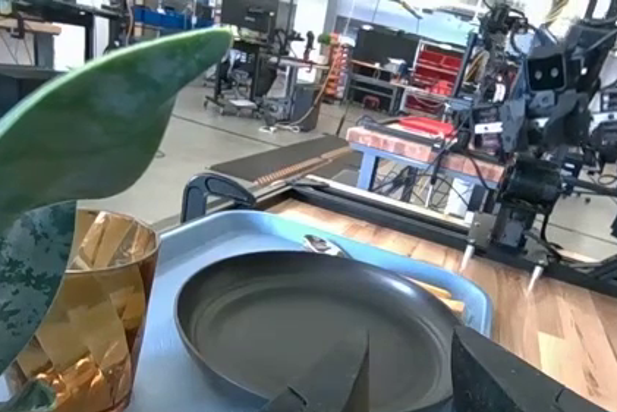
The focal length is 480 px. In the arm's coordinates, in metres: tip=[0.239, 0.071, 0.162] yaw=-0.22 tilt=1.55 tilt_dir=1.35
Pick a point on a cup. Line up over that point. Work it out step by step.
Cup: at (78, 357)
Where the gripper would land: below the picture
Error right in the picture ≈ -0.150 m
Error up in the picture ≈ 0.124 m
Picture right, in the arm's axes = (cos(yaw), sin(yaw)) = (cos(-0.22), sin(-0.22)) = (0.976, -0.218)
Picture up, in the arm's axes = (-sin(yaw), cos(yaw)) = (0.218, 0.976)
Move = error right × picture right + error up × picture up = -0.150 × (0.976, -0.218) + 0.124 × (0.218, 0.976) = (-0.119, 0.154) m
New position = tip + move = (0.239, 0.071) + (-0.119, 0.154) = (0.120, 0.225) m
Distance to move = √((-0.119)² + 0.154²) = 0.195 m
Lined up already (within 0.02 m)? 0.195 ≥ 0.02, so no
